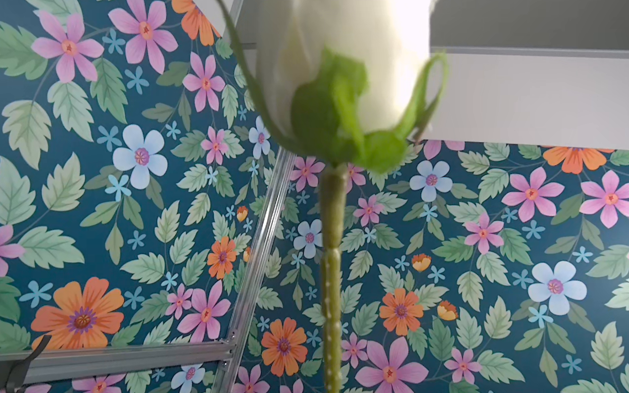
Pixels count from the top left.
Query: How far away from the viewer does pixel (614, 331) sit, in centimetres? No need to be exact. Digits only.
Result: 49
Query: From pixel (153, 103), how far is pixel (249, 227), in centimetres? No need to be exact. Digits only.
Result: 33
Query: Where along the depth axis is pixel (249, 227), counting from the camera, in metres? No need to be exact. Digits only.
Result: 0.79
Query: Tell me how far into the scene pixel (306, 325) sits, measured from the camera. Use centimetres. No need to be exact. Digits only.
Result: 72
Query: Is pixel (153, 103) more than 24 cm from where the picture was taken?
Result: yes
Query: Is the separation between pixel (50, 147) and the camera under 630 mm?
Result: yes
